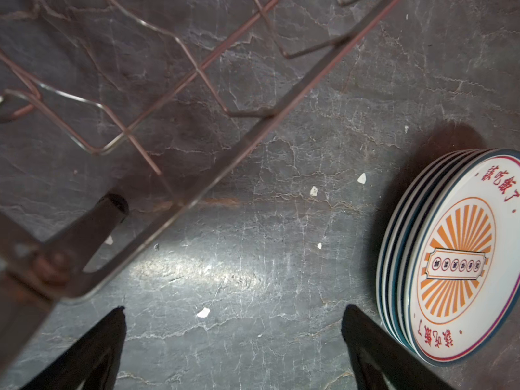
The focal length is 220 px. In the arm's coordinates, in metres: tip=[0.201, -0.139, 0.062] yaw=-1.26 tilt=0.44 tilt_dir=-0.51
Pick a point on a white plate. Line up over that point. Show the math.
White plate: pixel (474, 299)
Spot straight below the gripper: (204, 260)
Gap right in the picture ~ 0.262 m
Gap up in the picture ~ -0.067 m
Picture right, in the arm's axes = (cos(yaw), sin(yaw)) = (cos(-1.26), sin(-1.26)) = (0.306, -0.952)
Picture up, in the arm's axes = (-sin(yaw), cos(yaw)) = (0.952, 0.306)
Move = gap right * picture right + gap up * picture up = 0.262 * (0.306, -0.952) + (-0.067) * (0.952, 0.306) = (0.016, -0.270) m
New position = tip + move = (0.201, -0.139) + (0.016, -0.270) = (0.217, -0.409) m
Length of the move = sqrt(0.016**2 + (-0.270)**2) = 0.270 m
Lined up before moving (within 0.02 m)? 0.270 >= 0.02, so no
